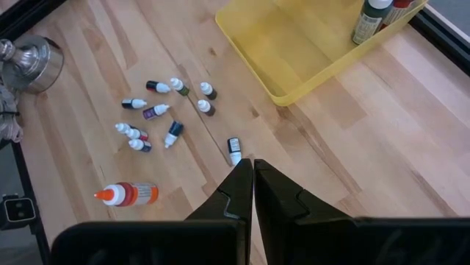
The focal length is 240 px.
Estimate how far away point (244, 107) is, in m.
0.405
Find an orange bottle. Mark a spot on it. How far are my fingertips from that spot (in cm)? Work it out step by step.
Where the fingertips would meet: pixel (256, 172), depth ~ 10.9 cm
Orange bottle: pixel (121, 194), depth ~ 32.4 cm
Ahead = object depth - fingertip depth = 32.4 - 10.9 = 21.5 cm
Right of the fingertips ~ -16.2 cm
Down from the fingertips ~ 6.8 cm
Distance = sqrt(ahead**2 + right**2 + down**2) = sqrt(21.5**2 + (-16.2)**2 + 6.8**2) = 27.8 cm
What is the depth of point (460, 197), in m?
0.306
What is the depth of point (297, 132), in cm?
37.5
